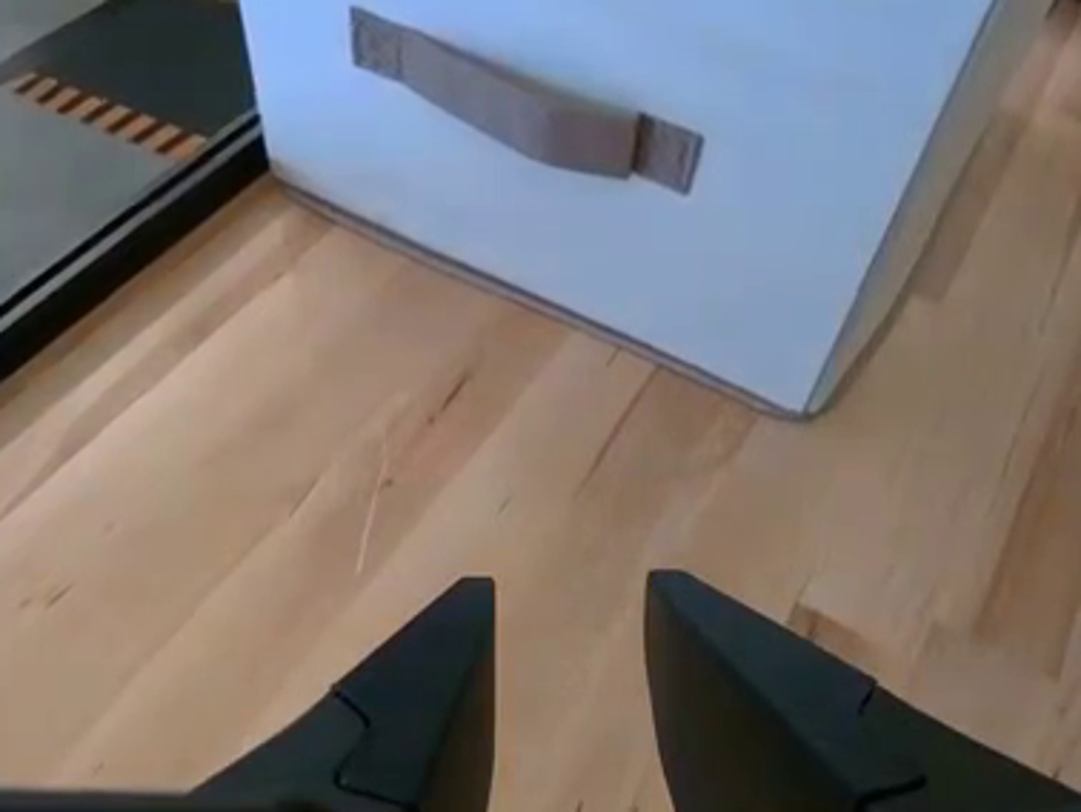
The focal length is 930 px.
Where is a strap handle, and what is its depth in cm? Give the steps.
Pixel: (524, 98)
Edges: (504, 143), (529, 76)
Size in pixels = √((529 − 504)² + (143 − 76)²) = 72 px
Actual size ≈ 2.6 cm
Depth = focal length × actual size ÷ size in pixels = 930 × 2.6 ÷ 72 = 33.6 cm
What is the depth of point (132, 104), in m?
2.039
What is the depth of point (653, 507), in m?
0.362
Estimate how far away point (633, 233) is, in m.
0.355
